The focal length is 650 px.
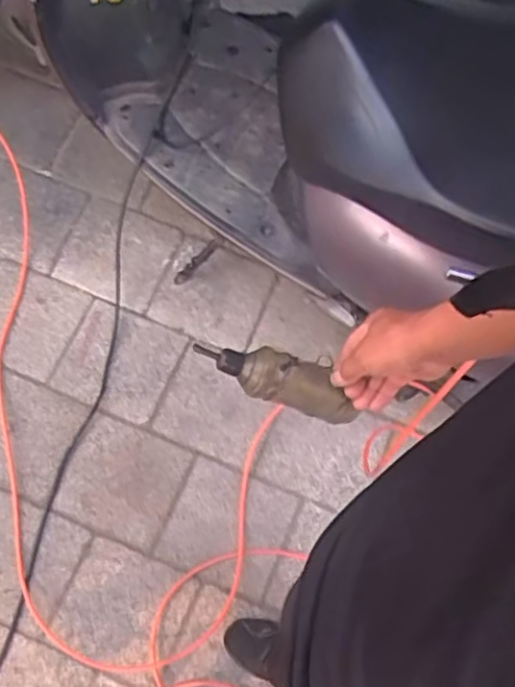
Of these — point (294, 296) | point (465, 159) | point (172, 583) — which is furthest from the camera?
point (294, 296)

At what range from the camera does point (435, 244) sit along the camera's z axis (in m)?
0.95

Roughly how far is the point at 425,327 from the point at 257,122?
0.85 metres

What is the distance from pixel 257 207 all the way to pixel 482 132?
494 mm

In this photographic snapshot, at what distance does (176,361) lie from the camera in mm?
1472

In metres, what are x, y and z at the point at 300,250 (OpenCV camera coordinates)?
(0.073, -0.165, 1.302)

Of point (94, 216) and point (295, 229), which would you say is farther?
point (94, 216)

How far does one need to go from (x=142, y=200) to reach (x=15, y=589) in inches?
37.45

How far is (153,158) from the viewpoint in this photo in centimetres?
139.9

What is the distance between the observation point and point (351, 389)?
77.2 cm

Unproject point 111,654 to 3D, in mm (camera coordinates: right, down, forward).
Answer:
(-284, 610, 1161)

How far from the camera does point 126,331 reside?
4.898ft

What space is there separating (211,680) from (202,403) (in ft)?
1.94

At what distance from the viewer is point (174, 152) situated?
4.578 ft

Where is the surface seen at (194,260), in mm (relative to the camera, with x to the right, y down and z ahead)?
(-148, -175, 1508)

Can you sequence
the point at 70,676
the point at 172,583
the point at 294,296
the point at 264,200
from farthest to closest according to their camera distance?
the point at 294,296
the point at 264,200
the point at 172,583
the point at 70,676

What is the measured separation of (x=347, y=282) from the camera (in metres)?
1.19

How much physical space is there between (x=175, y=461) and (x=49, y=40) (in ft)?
2.66

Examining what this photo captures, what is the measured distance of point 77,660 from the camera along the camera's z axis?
1144 millimetres

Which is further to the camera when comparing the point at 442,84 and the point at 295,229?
the point at 295,229

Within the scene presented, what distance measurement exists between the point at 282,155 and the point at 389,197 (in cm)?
48.3

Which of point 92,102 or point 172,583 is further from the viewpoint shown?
point 92,102

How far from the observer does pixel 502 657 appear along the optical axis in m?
0.23
